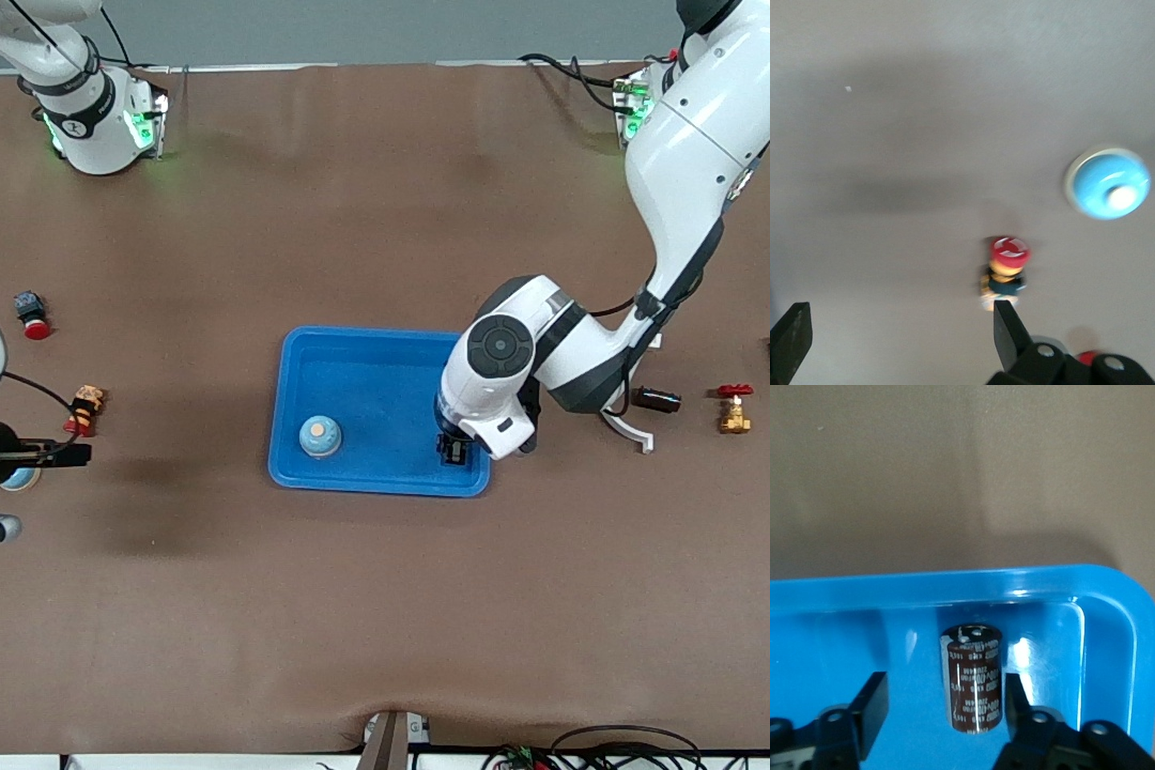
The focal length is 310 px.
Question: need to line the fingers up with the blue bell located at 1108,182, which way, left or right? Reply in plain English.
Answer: Right, I think.

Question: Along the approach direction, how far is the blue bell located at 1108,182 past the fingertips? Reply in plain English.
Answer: Approx. 3.9 inches.

